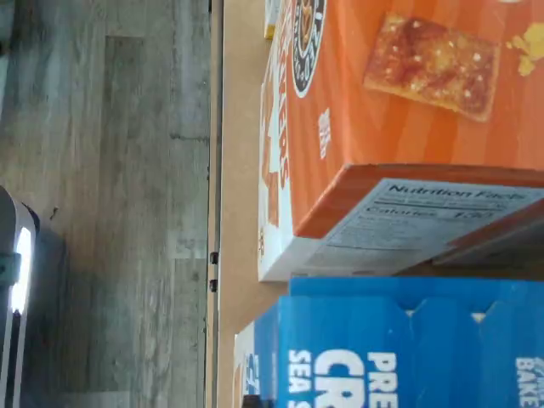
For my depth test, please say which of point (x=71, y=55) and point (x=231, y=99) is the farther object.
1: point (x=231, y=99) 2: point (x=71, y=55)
2
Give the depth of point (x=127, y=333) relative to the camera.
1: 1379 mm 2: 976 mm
2
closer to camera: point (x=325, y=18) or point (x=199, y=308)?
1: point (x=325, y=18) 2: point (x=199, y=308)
1
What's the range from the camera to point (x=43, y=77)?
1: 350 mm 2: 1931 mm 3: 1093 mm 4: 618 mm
3
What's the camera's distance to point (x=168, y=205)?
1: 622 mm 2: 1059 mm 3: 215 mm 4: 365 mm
2
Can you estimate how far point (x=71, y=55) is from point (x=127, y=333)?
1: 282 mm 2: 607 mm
2
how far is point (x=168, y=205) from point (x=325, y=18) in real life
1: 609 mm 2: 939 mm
2
